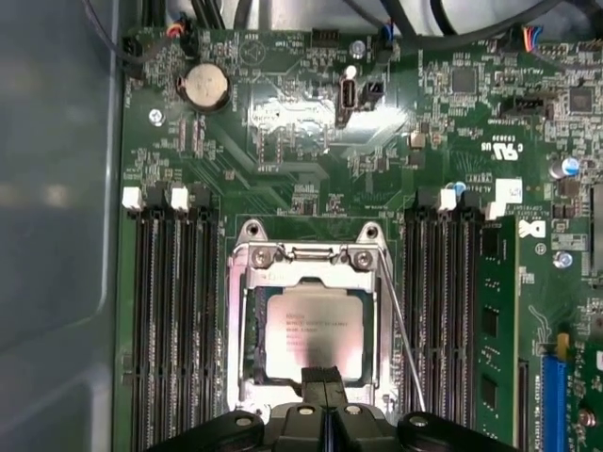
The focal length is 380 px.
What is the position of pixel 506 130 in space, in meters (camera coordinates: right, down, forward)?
(0.100, -0.048, 0.179)

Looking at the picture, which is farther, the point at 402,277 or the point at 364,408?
the point at 402,277

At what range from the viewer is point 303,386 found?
13.9 centimetres

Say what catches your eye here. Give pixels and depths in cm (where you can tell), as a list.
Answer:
- green motherboard (311, 141): 17.7 cm
- thin wire lever (402, 330)
- cpu (316, 330): 16.6 cm

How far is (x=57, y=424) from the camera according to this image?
13.9 centimetres

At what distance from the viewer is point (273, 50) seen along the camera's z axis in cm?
17.8

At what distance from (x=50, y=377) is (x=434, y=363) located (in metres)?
0.157

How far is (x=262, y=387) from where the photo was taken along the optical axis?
167 mm

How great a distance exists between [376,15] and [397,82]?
43mm

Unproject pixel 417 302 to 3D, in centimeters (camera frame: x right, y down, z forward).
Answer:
(5.5, 3.4, 17.3)

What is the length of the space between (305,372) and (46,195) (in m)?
0.117

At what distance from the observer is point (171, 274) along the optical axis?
171 mm

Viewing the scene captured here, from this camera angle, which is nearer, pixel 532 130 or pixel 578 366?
pixel 578 366

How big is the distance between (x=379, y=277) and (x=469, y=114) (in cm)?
9.0

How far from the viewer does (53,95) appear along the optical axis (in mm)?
130

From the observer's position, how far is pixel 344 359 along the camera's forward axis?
167 mm

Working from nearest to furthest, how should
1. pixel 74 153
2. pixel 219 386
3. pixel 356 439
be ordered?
pixel 356 439 → pixel 74 153 → pixel 219 386

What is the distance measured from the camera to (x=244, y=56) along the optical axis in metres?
0.177
